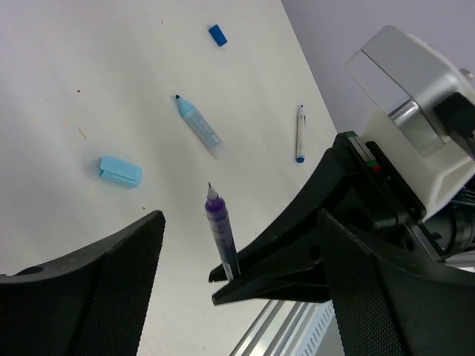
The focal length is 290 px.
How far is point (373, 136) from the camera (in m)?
0.16
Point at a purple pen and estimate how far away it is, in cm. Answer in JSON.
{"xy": [215, 205], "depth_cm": 12.7}
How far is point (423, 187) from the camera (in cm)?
12.8
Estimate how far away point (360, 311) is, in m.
0.10
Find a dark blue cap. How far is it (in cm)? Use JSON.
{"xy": [217, 33], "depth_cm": 46.5}
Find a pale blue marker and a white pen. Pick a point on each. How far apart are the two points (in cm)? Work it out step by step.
Pale blue marker: pixel (190, 114), depth ≈ 38.1 cm
White pen: pixel (300, 116), depth ≈ 60.2 cm
Offset in the image plane ≈ 19.5 cm
Depth offset = 60.2 - 38.1 = 22.1 cm
Straight-line distance = sqrt(offset in the image plane^2 + depth offset^2) = sqrt(19.5^2 + 22.1^2) = 29.5 cm
